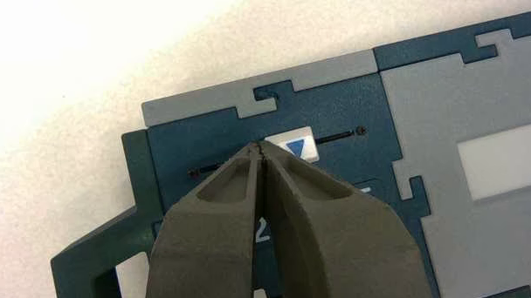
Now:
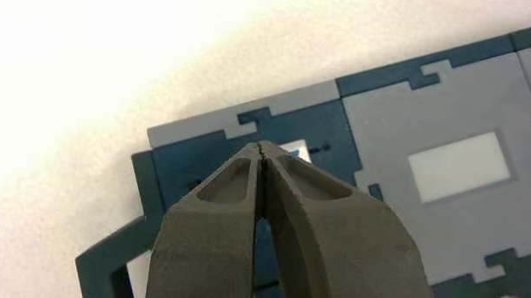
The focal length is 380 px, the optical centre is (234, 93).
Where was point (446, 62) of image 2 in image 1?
[506, 32]
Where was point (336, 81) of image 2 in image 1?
[374, 51]
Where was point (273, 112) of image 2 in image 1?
[297, 87]
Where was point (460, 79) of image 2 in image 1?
[523, 53]
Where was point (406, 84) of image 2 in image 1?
[458, 57]
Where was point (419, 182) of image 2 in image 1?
[470, 175]
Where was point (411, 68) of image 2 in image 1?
[464, 38]
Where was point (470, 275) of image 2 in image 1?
[527, 288]
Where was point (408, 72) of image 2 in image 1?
[460, 43]
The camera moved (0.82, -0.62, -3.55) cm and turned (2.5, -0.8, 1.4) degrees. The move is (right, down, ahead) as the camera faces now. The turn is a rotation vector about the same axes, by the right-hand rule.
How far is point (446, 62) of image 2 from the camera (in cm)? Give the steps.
Same point in image 1: (506, 32)
Lens distortion: small
With the camera's turn undone = (506, 32) rotated by (-2.5, 0.8, -1.4) degrees = (511, 42)
Parallax in x = 511 - 446 = 65 px
Pixels from centre = 511 - 234 = 277 px
Depth = (focal length · move right - pixels from centre · move ahead) / parallax = (380 · 0.82 - 277 · (-3.55)) / 65 = (311.6 - (-983.35)) / 65 = 1294.95 / 65 = 19.9 cm
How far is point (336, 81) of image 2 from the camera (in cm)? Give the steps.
Same point in image 1: (374, 51)
Lens distortion: small
With the camera's turn undone = (374, 51) rotated by (-2.5, 0.8, -1.4) degrees = (379, 64)
Parallax in x = 379 - 336 = 43 px
Pixels from centre = 379 - 234 = 145 px
Depth = (focal length · move right - pixels from centre · move ahead) / parallax = (380 · 0.82 - 145 · (-3.55)) / 43 = (311.6 - (-514.75)) / 43 = 826.35 / 43 = 19.2 cm
